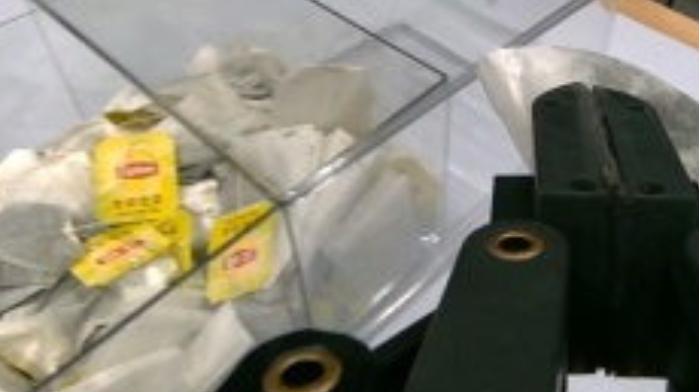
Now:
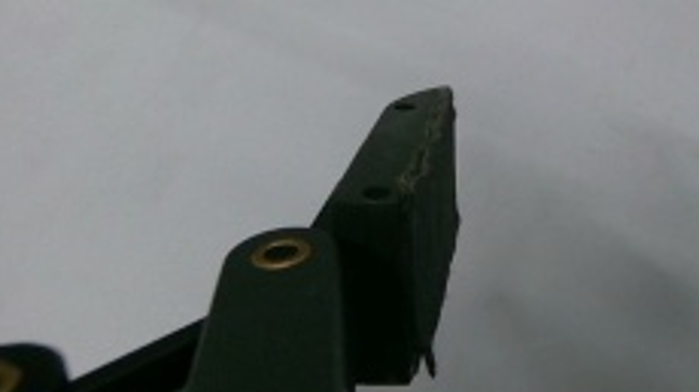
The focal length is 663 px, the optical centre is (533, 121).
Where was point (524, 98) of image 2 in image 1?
out of view
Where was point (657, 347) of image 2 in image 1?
out of view
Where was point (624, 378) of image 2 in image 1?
out of view
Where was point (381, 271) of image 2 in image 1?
on the gripper
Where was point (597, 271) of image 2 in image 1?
out of view
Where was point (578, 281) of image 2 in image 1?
out of view
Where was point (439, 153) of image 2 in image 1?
on the gripper
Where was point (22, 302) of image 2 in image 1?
out of view
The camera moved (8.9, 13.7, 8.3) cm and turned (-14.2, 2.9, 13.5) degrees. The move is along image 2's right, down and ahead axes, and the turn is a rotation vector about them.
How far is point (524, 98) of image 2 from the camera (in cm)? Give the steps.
Match in image 1: out of view, so can't triangulate
Depth by eye ≈ 14.3 cm
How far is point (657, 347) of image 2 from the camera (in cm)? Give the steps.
Match in image 1: out of view, so can't triangulate
Depth by eye ≈ 11.4 cm
